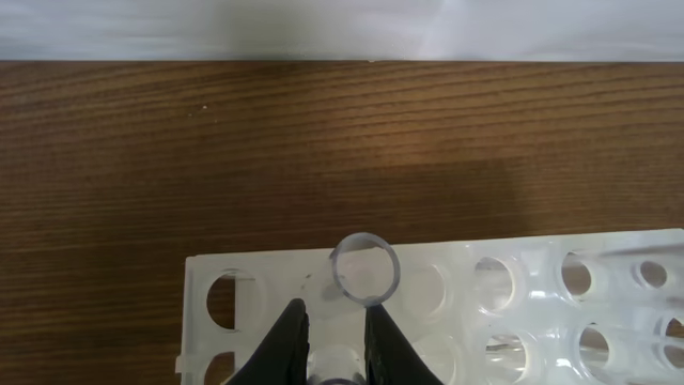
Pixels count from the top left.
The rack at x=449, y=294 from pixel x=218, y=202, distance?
0.147 m.
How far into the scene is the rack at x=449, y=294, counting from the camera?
0.116 m.
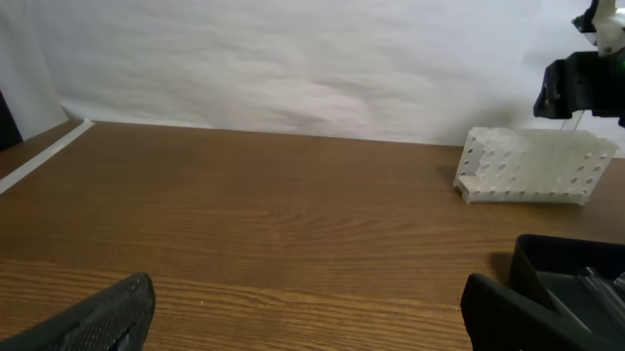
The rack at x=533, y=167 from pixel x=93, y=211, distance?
0.584 m.
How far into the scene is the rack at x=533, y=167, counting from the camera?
0.422 m.
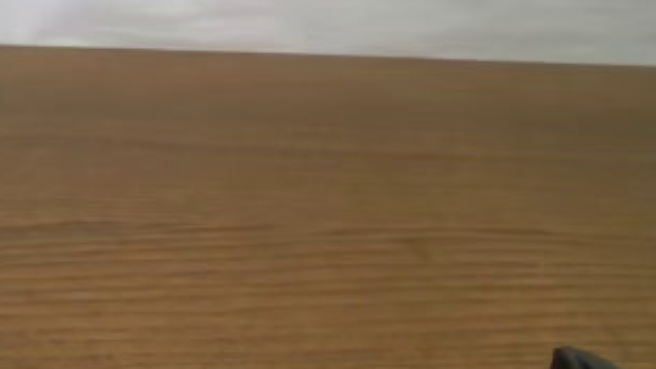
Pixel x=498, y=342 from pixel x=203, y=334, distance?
0.144 m.
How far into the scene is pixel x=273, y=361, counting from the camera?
0.322 m.
